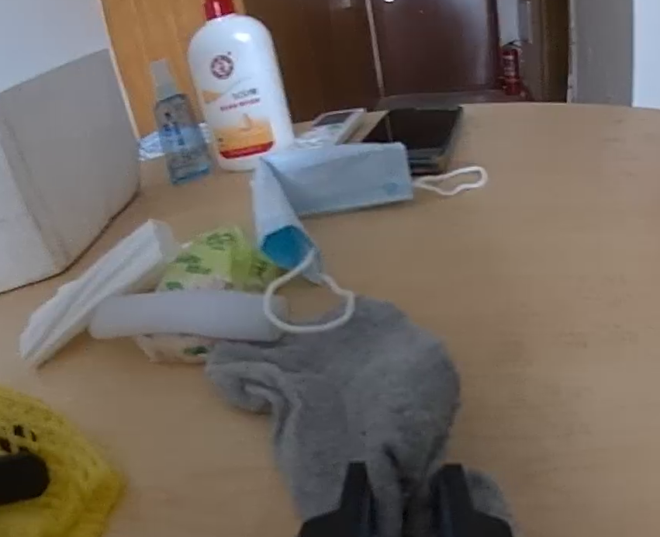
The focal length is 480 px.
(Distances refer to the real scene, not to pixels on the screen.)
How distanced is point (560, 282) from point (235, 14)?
0.344m

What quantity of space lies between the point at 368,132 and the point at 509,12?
3778mm

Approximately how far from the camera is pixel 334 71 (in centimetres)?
259.2

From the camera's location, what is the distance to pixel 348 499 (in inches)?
3.73

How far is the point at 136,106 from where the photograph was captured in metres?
1.781

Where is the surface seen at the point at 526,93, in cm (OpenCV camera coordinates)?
(143.9, -140.7, 327.7)

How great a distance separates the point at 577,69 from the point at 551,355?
2232 millimetres

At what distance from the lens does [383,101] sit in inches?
150.90

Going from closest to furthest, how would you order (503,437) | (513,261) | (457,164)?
(503,437)
(513,261)
(457,164)

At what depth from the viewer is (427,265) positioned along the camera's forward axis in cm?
23.6

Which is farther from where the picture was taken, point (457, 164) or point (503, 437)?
point (457, 164)

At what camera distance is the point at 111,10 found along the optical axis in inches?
61.05

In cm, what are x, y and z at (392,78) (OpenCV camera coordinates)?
(48.0, -166.7, 389.7)

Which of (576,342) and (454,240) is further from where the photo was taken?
(454,240)

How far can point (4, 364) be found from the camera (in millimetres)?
265

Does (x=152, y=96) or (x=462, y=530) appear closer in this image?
(x=462, y=530)

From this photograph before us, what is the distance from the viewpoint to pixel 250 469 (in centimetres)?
15.3

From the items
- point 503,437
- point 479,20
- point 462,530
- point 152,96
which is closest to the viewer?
point 462,530

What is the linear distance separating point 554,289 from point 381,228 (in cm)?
11.2

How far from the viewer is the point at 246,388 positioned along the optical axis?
0.172 metres

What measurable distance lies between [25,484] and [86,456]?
0.028 m

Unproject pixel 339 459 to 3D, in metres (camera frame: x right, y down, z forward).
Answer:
(0.002, 0.059, 0.140)

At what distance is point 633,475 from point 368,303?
119mm
